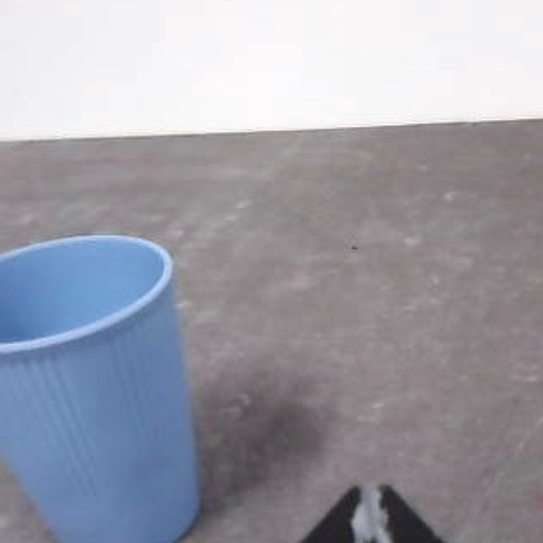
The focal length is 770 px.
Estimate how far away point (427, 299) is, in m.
0.45
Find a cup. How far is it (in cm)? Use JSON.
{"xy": [57, 341], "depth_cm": 22.9}
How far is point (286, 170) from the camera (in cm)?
66.0
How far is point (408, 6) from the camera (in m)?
0.68
